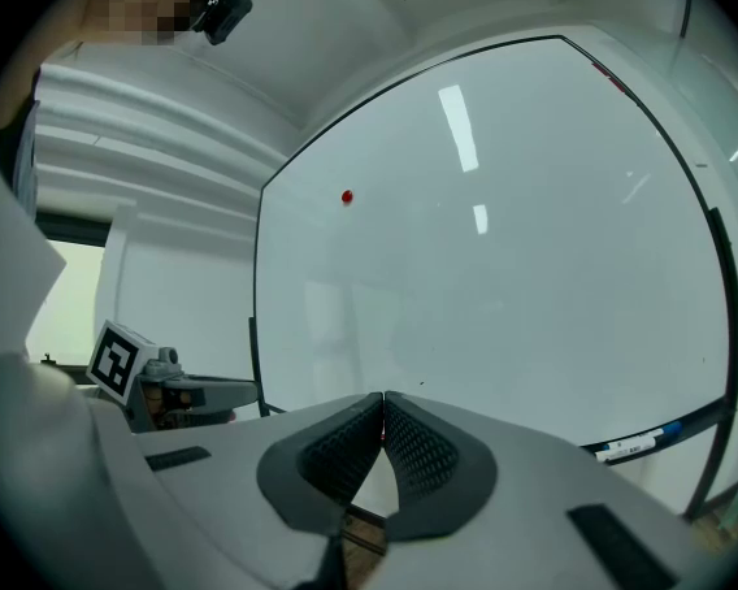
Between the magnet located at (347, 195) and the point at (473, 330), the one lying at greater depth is the magnet located at (347, 195).
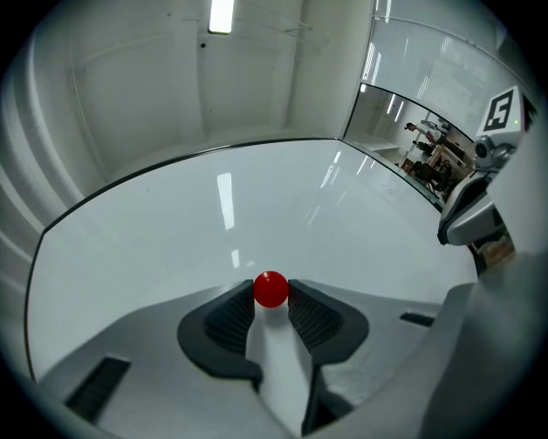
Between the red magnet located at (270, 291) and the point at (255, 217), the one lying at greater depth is the point at (255, 217).
